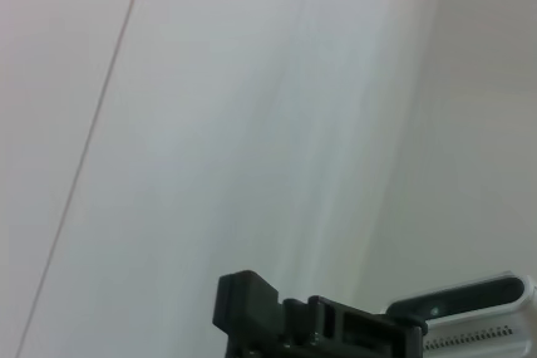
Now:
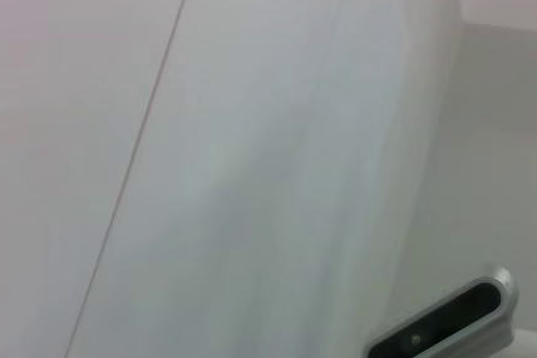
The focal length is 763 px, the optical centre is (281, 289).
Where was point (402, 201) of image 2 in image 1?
[381, 155]
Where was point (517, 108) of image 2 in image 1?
[499, 61]
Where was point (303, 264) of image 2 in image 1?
[280, 216]
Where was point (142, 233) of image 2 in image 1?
[113, 177]
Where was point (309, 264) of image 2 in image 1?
[286, 216]
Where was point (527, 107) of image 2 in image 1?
[509, 60]
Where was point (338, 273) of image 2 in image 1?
[316, 226]
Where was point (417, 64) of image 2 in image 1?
[398, 14]
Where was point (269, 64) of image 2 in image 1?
[244, 6]
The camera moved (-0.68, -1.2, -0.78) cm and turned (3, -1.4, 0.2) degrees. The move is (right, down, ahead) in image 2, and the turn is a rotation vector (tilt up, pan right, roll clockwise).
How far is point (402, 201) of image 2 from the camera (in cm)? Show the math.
Match in image 1: (381, 155)
Lens distortion: small
With the camera's turn undone = (381, 155) rotated by (-3, 1.4, -0.2) degrees = (399, 195)
Parallax in y = 195 - 201 = -6 px, too small to triangulate
Depth ≈ 168.7 cm
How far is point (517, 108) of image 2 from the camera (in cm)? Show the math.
Match in image 1: (499, 61)
Lens distortion: small
With the camera's turn undone = (499, 61) rotated by (-3, 1.4, -0.2) degrees = (515, 102)
Parallax in y = 102 - 108 = -6 px, too small to triangulate
Depth ≈ 180.8 cm
